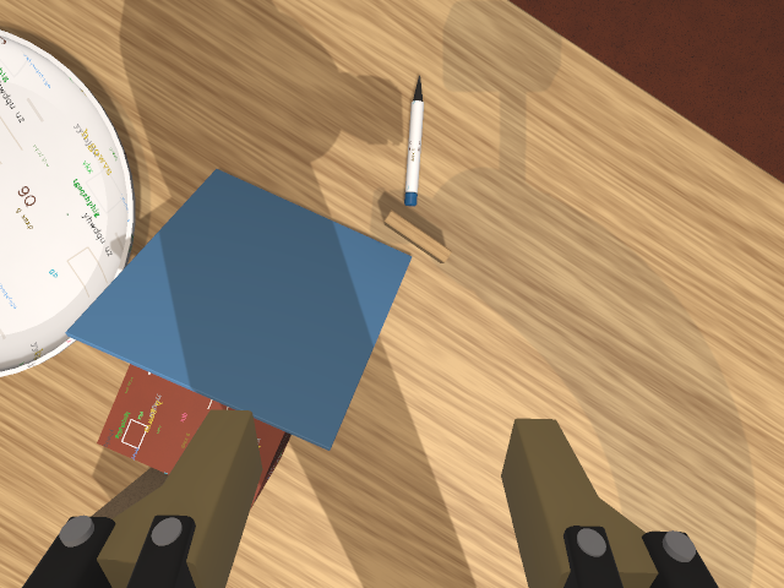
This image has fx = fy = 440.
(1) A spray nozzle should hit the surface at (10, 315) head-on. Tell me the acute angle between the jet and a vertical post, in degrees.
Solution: 0°
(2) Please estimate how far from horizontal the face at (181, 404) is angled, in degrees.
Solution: 0°
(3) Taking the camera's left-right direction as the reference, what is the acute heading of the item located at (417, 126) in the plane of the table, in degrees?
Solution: 86°
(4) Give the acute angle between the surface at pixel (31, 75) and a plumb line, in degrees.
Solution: 70°
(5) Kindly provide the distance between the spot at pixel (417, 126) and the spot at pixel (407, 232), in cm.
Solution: 7.9 cm
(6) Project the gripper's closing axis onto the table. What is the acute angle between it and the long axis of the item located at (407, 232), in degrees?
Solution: 32°
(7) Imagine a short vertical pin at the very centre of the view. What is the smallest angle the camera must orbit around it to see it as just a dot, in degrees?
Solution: 3°
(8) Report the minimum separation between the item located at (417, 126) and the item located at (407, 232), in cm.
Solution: 1.1 cm
